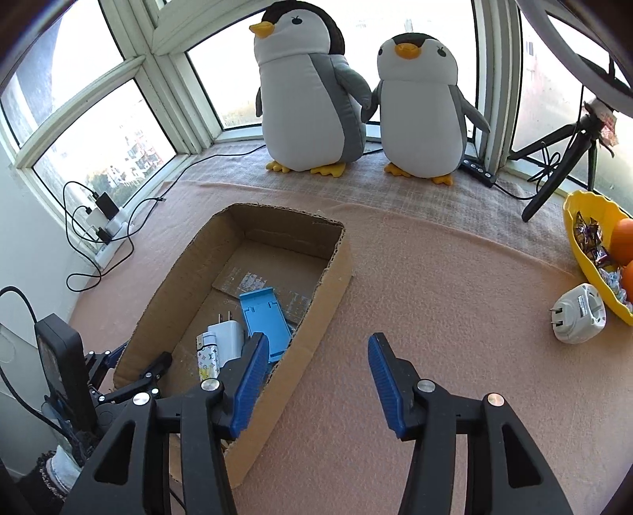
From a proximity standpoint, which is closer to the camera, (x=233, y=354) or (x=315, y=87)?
(x=233, y=354)

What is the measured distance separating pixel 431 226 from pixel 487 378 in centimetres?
17.9

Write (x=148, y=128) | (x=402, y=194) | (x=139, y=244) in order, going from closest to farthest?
(x=402, y=194) < (x=139, y=244) < (x=148, y=128)

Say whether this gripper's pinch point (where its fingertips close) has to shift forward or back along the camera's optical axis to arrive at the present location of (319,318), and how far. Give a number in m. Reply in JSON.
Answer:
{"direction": "forward", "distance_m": 0.064}

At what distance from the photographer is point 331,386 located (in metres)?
0.20

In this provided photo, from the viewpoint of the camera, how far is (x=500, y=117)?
20.9 centimetres

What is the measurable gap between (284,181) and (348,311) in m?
0.26

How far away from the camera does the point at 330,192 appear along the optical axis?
33.7cm

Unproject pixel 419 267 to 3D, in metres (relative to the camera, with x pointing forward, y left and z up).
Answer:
(0.238, -0.105, 0.007)

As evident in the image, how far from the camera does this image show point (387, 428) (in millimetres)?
166

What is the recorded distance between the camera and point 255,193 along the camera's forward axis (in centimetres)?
37.7

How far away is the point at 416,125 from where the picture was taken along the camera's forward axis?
24.6 centimetres

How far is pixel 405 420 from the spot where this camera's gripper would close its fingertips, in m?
0.07

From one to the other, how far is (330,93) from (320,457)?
0.41 metres

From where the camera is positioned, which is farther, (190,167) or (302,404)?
(190,167)

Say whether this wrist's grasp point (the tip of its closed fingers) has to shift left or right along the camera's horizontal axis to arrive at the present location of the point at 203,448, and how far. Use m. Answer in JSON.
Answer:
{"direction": "left", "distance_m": 0.031}

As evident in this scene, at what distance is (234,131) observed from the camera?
554mm

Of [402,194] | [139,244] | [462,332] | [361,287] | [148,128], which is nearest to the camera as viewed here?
[462,332]

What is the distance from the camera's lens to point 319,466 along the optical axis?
158mm

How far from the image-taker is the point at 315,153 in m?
0.34

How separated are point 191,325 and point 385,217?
27.0 centimetres

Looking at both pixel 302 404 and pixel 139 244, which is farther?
pixel 139 244

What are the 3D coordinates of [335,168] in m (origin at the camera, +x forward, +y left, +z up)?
(0.357, -0.028, 0.167)

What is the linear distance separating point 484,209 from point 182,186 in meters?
0.60

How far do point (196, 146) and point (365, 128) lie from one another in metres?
0.51

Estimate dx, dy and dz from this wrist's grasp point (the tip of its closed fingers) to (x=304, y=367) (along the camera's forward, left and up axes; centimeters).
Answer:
(6.9, 1.2, -4.2)

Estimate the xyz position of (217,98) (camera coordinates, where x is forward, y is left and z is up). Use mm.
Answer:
(484, 268, 470)
